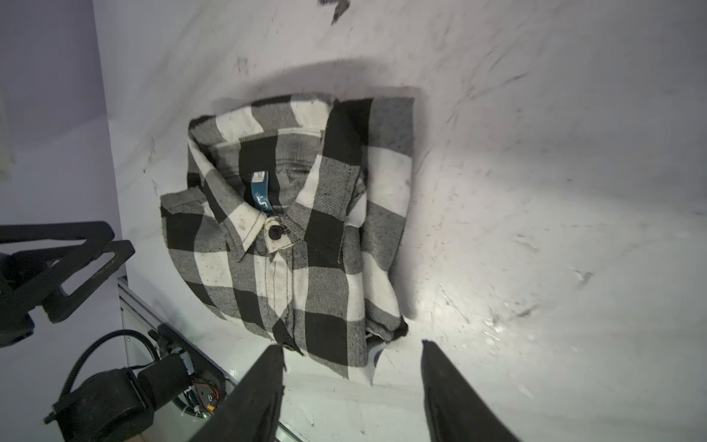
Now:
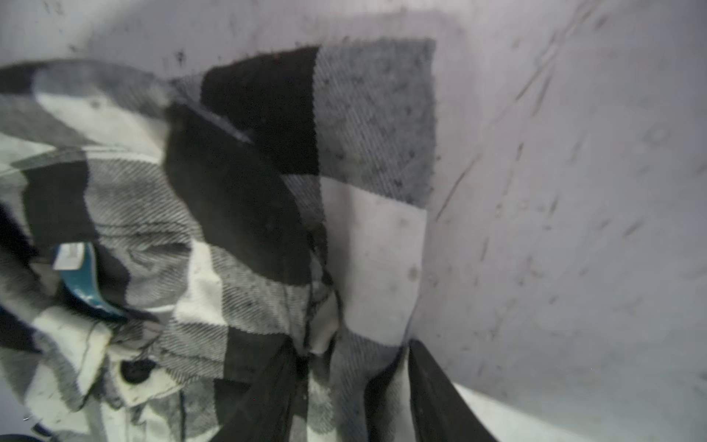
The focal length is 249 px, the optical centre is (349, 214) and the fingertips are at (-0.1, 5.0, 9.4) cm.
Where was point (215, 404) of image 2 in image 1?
[307, 254]
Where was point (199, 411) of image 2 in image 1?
[301, 257]
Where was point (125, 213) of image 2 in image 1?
[290, 154]
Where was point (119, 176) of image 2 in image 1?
[290, 140]
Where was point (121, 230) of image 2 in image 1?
[287, 160]
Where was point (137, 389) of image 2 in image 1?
[275, 243]
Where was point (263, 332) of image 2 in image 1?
[327, 212]
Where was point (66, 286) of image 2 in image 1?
[251, 193]
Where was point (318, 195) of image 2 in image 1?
[367, 155]
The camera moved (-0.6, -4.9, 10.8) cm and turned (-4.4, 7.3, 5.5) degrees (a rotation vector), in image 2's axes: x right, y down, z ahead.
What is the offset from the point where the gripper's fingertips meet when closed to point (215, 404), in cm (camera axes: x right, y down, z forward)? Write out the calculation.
Same point in image 1: (307, 254)
Lens distortion: small
Without the rotation = (307, 254) rotated by (4.4, -7.3, -5.5) degrees = (277, 241)
Disparity in y = 241 - 404 = -163 px
Pixels from centre = 241 - 214 = 27 px
Depth = (focal length · move down - pixels from centre · move ahead) / disparity = (249 · (-4.9) - 27 · 10.8) / (-163) = (-1220.1 - 291.6) / (-163) = -1511.7 / (-163) = 9.3 cm
Right of the camera ≈ -5.0 cm
Down from the camera ≈ 6.6 cm
From the fingertips = (right, down, depth) - fingertips = (-5.0, 6.6, 9.3) - (-0.1, 5.0, 9.4) = (-4.9, 1.6, -0.1) cm
Between the fingers? maybe
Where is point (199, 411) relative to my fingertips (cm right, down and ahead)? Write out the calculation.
Same point in image 1: (301, 257)
Lens distortion: small
Without the rotation = (301, 257) rotated by (4.4, -7.3, -5.5) degrees = (271, 245)
Disparity in y = 245 - 411 = -166 px
Pixels from centre = 245 - 214 = 31 px
Depth = (focal length · move down - pixels from centre · move ahead) / disparity = (249 · (-4.9) - 31 · 10.8) / (-166) = (-1220.1 - 334.8) / (-166) = -1554.9 / (-166) = 9.4 cm
Right of the camera ≈ -5.7 cm
Down from the camera ≈ 7.0 cm
From the fingertips = (right, down, depth) - fingertips = (-5.7, 7.0, 9.4) - (-0.1, 5.0, 9.4) = (-5.6, 2.0, 0.0) cm
Between the fingers? no
